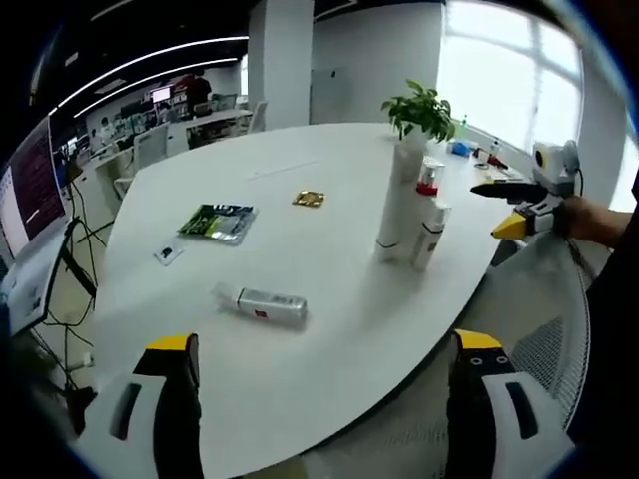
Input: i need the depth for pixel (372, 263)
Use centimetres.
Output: Roughly 33.6 centimetres from the viewpoint.
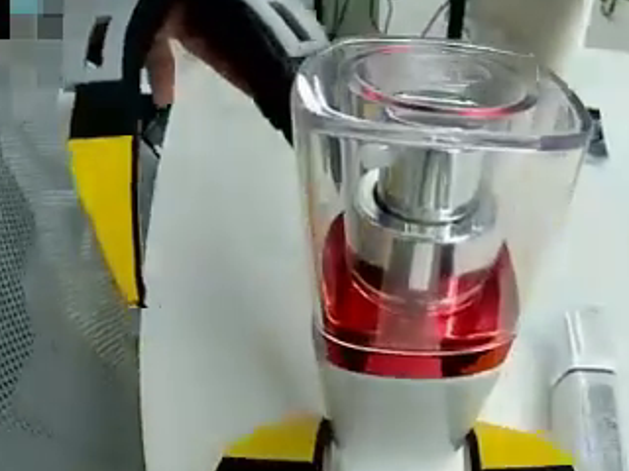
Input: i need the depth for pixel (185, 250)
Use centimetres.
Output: Roughly 27.9 centimetres from the viewpoint.
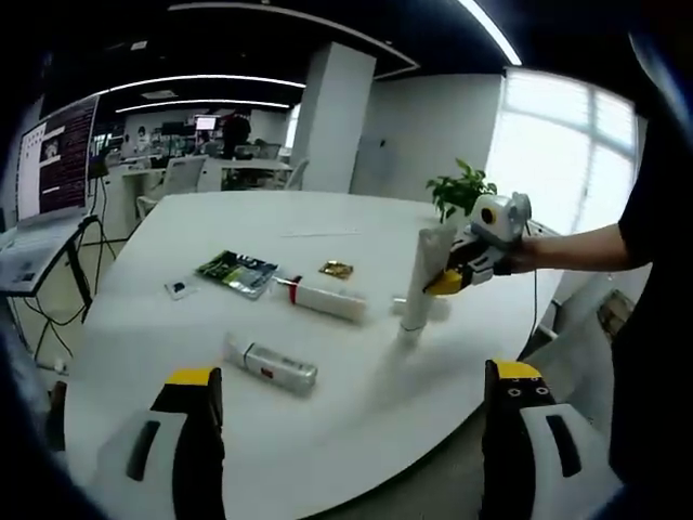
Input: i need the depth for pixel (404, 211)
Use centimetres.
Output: Roughly 121.4 centimetres from the viewpoint.
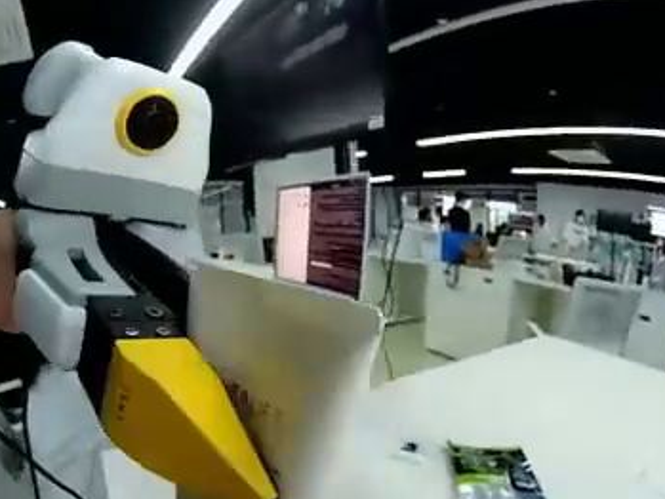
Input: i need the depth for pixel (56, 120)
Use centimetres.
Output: Roughly 12.2 centimetres from the viewpoint.
